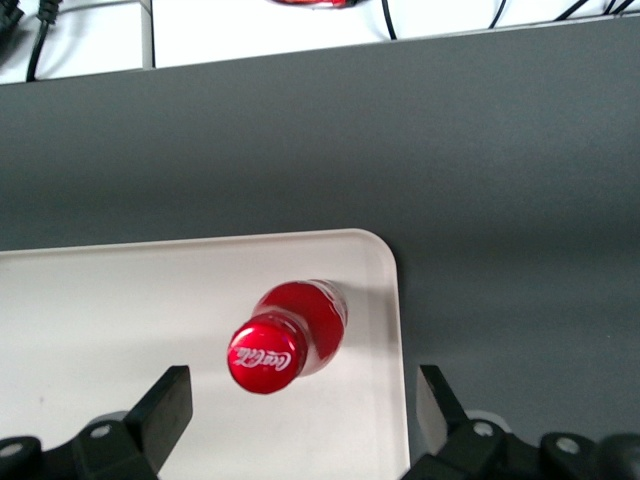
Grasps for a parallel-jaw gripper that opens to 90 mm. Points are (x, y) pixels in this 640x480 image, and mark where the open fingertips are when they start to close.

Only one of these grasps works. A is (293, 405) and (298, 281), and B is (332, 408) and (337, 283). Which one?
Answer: A

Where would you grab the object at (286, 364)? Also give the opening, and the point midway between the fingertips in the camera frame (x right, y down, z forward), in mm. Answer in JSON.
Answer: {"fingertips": [[248, 290], [329, 373]], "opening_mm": 51, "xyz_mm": [-16, 41, 172]}

